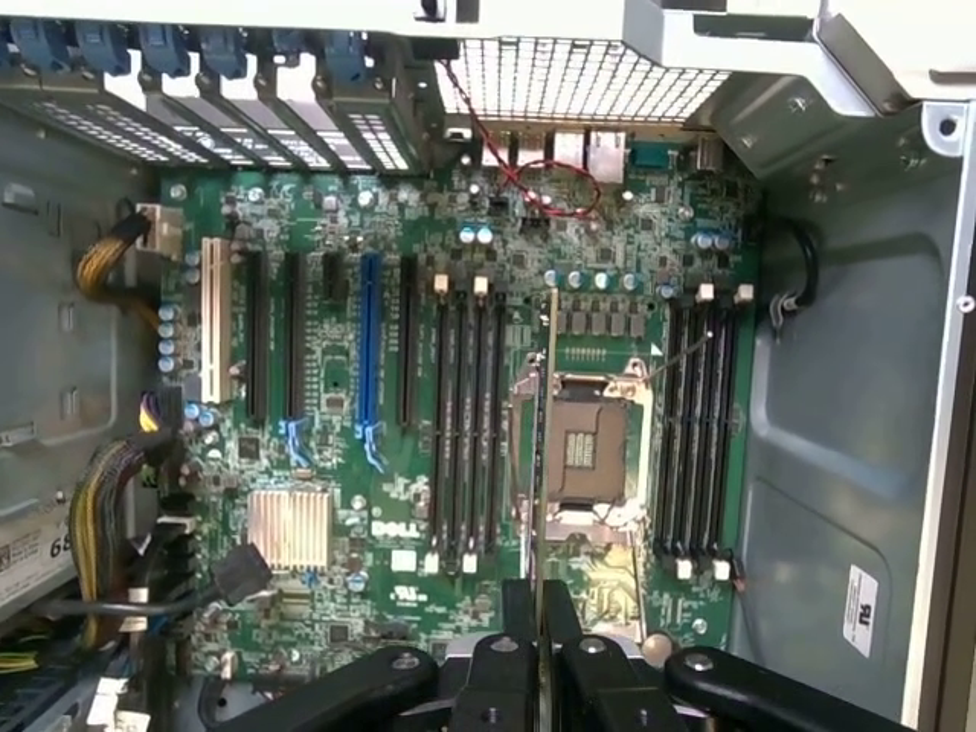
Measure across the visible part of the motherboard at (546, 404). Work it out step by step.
Physical size ≈ 30.5 cm
Opposite edges: (184, 428), (747, 392)
Size in pixels = √((747 − 184)² + (428 − 392)²) = 564 px
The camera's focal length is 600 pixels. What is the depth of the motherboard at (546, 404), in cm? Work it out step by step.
Distance from the camera = focal length × physical size ÷ size in pixels = 600 × 30.5 ÷ 564 = 32.4 cm
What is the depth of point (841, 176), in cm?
23.9
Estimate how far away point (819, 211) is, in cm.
26.3
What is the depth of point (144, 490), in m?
0.32
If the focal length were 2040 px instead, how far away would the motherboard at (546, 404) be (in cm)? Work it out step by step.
Distance from the camera = focal length × physical size ÷ size in pixels = 2040 × 30.5 ÷ 564 = 110.3 cm
